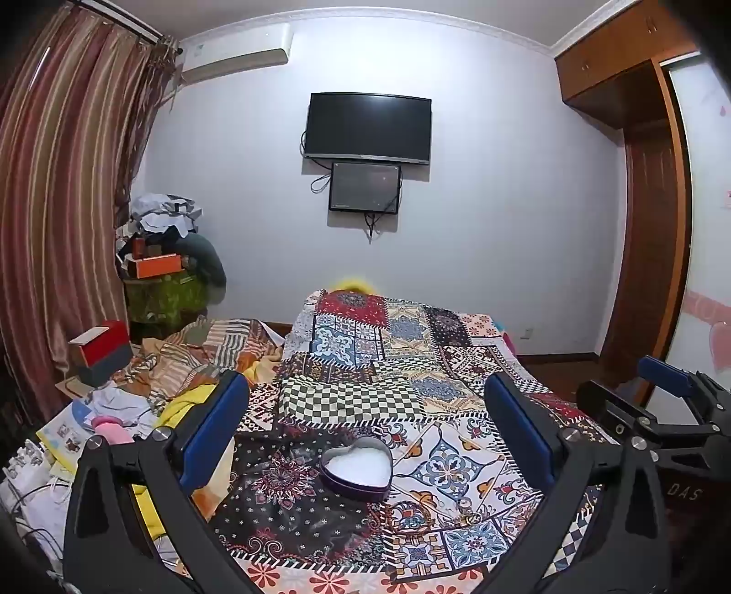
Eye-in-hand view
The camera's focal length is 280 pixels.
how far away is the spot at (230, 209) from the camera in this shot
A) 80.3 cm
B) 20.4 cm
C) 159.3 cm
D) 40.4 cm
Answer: C
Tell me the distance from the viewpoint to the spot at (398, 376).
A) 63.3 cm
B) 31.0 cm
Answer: A
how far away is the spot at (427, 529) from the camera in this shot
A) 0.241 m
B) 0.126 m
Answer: A
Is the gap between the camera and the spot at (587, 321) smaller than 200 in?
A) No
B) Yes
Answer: B
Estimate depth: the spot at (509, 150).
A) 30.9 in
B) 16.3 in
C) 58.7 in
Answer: C
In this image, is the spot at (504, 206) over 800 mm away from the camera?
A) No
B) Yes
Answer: B
